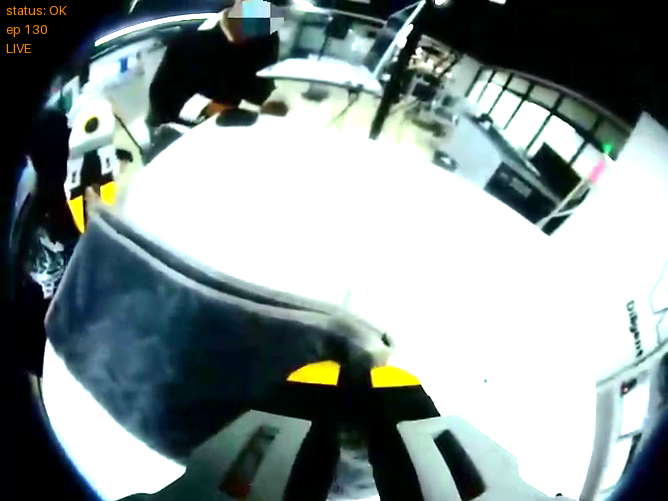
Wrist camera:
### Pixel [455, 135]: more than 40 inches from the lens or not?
Yes.

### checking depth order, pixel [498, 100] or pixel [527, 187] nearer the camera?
Pixel [527, 187].

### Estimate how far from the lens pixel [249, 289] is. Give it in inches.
7.7 inches.

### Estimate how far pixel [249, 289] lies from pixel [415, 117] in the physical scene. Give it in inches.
158.2 inches.

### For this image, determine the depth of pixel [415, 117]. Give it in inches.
121.9 inches.

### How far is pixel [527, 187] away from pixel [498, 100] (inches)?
142.5 inches.

